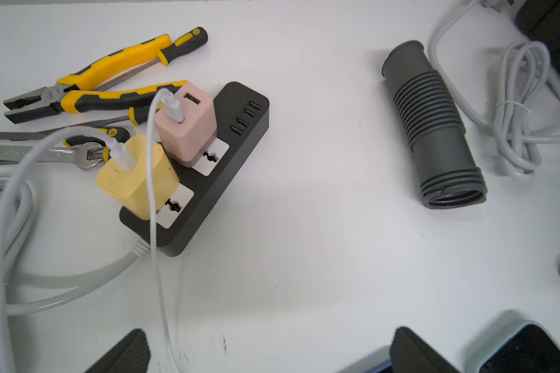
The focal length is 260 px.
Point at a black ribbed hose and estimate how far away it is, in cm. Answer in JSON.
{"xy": [451, 178], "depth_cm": 21.6}
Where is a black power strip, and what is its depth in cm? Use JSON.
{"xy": [240, 104], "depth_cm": 24.4}
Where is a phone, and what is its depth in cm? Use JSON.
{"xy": [523, 372], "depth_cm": 18.7}
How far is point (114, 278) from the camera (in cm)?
20.2
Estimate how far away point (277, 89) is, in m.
0.29
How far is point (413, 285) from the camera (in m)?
0.22
